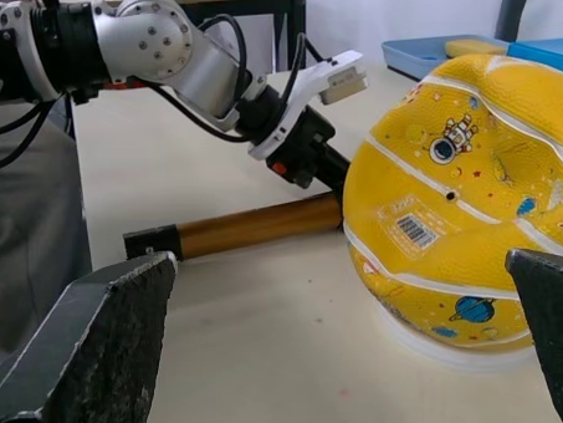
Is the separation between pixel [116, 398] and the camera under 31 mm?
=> No
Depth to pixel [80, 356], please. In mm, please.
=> 62
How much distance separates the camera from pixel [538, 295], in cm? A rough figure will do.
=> 9
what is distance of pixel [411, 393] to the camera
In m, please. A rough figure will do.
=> 0.26
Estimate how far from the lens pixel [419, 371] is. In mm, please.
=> 274
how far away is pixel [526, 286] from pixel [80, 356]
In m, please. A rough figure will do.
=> 0.08
